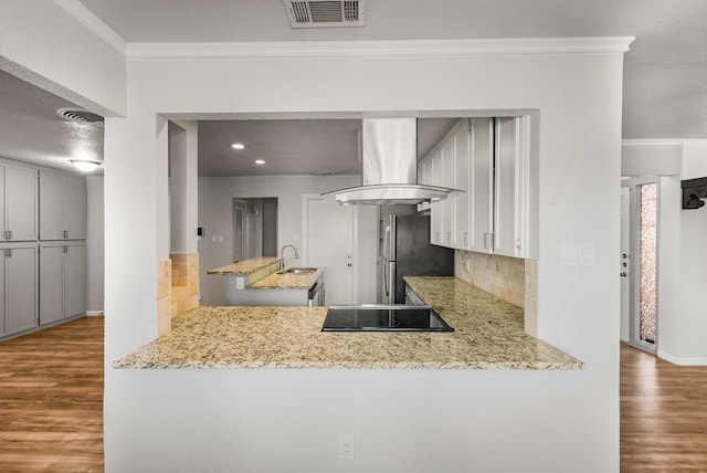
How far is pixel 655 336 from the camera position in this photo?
4.39 meters

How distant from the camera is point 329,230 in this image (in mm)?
6215

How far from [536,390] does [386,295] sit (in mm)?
3362

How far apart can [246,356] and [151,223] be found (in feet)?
2.69

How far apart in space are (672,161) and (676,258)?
1009mm

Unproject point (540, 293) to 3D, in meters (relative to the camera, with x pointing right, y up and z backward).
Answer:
(0.91, -0.27, -1.90)

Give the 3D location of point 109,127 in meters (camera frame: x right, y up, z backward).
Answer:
(-1.21, 0.54, -1.94)

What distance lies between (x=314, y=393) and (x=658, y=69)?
2512 mm

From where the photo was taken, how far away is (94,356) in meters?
4.36

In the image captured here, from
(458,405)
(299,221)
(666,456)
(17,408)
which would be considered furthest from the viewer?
(299,221)

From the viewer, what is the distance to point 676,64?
2105 millimetres

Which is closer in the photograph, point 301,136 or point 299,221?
point 301,136

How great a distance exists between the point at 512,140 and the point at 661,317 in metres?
3.59

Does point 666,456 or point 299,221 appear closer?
point 666,456

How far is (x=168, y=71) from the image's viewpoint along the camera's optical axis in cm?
193

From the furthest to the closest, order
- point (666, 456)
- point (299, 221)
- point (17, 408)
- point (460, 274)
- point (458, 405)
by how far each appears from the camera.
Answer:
point (299, 221) → point (460, 274) → point (17, 408) → point (666, 456) → point (458, 405)

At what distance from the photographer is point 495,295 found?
3.17m

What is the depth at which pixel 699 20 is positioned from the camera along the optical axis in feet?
5.37

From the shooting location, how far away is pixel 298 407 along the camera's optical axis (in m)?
1.76

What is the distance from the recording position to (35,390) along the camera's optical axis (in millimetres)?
3414

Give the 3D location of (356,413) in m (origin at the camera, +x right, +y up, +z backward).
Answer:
(0.01, -0.79, -1.75)

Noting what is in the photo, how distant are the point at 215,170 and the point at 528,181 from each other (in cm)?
466

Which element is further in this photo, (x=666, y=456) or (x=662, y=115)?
(x=662, y=115)
